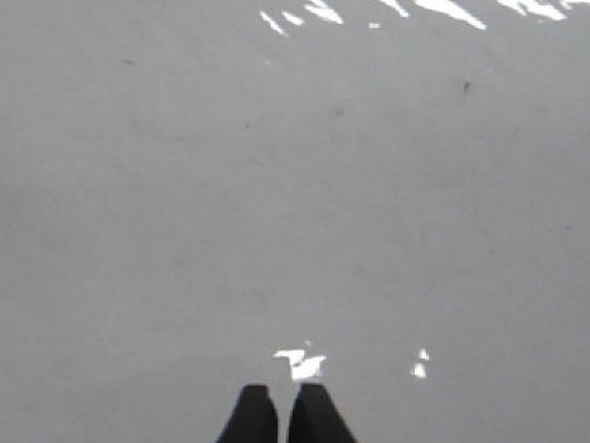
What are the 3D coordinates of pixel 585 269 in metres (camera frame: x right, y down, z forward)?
(0.068, 0.011, 0.164)

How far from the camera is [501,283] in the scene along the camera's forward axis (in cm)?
16.2

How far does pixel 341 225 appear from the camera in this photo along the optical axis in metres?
0.16

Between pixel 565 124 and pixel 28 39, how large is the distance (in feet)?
0.41

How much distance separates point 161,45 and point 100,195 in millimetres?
37

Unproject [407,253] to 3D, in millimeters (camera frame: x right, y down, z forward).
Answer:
(26, 7, 161)

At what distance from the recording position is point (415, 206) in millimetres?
162

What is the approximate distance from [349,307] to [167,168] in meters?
0.05

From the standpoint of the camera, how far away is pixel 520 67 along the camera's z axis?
168mm

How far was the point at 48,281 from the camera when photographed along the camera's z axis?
0.15 metres

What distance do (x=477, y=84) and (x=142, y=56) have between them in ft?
0.26

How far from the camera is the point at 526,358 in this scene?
16.1 centimetres

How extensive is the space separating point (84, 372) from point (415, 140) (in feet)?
0.30

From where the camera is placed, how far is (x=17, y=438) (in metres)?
0.15

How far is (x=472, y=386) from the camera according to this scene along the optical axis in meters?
0.16

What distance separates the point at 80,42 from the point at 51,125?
20 millimetres

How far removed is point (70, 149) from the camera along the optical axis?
0.16m

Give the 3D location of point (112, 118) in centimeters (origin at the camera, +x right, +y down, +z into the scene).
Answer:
(-4.2, -2.3, 15.8)
